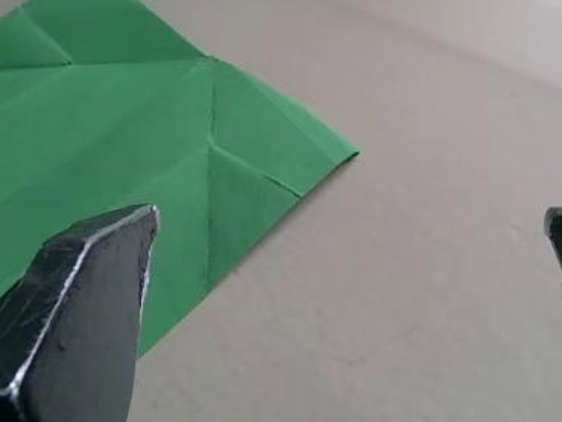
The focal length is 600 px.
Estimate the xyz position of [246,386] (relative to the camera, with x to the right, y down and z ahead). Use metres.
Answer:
(-0.008, 0.041, 0.146)

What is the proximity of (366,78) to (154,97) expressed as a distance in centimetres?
7.5

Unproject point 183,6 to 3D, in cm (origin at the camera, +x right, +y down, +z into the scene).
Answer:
(-4.0, -8.4, 24.0)

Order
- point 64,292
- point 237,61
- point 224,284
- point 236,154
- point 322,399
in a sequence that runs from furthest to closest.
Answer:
1. point 237,61
2. point 236,154
3. point 224,284
4. point 322,399
5. point 64,292

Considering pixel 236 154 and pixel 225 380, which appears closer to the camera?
pixel 225 380

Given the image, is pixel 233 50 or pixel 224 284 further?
pixel 233 50

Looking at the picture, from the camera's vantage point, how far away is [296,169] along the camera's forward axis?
181 mm

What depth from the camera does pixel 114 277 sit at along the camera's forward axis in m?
0.085

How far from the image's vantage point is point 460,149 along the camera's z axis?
183 mm

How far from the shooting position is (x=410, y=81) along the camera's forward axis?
0.204m

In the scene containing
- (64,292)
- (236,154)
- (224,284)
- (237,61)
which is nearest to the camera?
(64,292)

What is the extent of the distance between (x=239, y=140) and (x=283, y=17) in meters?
0.069

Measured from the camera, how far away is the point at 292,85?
206 mm

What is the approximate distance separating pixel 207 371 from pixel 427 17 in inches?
6.22

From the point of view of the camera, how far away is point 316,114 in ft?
0.646

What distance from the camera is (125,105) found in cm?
20.6

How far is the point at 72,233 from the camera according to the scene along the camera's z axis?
0.084 m

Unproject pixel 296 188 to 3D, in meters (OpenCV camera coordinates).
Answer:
(0.005, -0.007, 0.177)

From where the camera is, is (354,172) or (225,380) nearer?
(225,380)

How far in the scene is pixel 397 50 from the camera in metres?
0.214

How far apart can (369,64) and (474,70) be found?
0.123 feet

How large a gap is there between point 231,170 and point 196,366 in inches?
2.39

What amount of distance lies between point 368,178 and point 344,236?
0.022m
